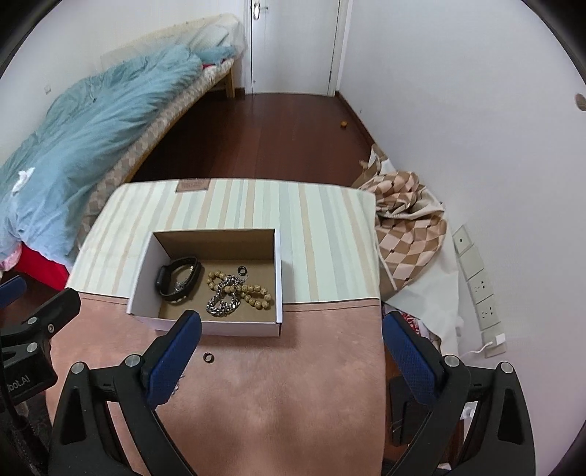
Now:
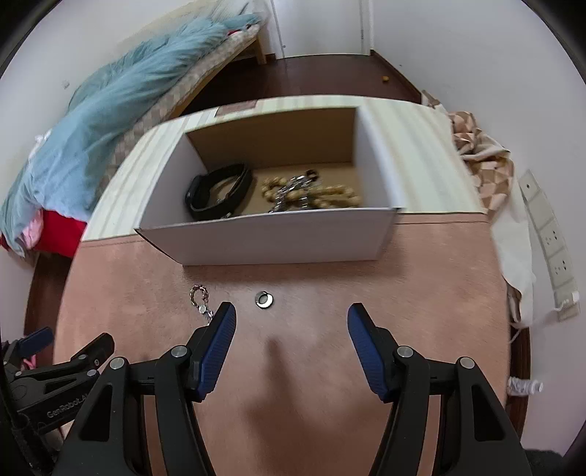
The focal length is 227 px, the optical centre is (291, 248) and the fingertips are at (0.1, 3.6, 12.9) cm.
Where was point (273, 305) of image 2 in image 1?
[213, 361]
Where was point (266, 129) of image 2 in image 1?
[210, 240]
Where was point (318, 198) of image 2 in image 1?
[244, 292]
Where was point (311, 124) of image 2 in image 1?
[242, 239]
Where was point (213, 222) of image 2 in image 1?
[175, 320]
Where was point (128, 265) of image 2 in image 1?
[111, 321]
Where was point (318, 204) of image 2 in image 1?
[244, 296]
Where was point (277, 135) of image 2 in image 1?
[218, 244]
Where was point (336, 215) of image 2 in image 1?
[245, 325]
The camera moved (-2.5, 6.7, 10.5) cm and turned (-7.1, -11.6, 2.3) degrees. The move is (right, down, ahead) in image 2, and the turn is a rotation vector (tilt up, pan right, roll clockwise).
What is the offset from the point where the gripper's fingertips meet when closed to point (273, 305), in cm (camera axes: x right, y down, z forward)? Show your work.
In image 1: (213, 361)
Lens distortion: too large to triangulate
Depth by eye ≈ 17.1 cm
Right of the camera = (x - centre x) · depth / focal length = (273 - 291) · 17.1 / 227 = -1.4 cm
Down from the camera = (y - centre y) · depth / focal length = (305 - 248) · 17.1 / 227 = 4.3 cm
Offset = (right, down, depth) - fingertips = (-1.4, 4.3, 17.1) - (0.1, 3.6, 12.9) = (-1.5, 0.7, 4.2) cm
Is that point where the fingertips would close? no
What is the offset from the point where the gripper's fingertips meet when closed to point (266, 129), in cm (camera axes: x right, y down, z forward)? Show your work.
In image 1: (210, 240)
Lens distortion: too large to triangulate
Depth by eye ≈ 19.2 cm
Right of the camera ≈ -2.4 cm
Down from the camera ≈ -11.3 cm
Offset = (right, down, depth) - fingertips = (-2.4, -11.3, 19.2) - (0.1, 3.6, 12.9) = (-2.5, -14.9, 6.3) cm
Is that point where the fingertips would close? no
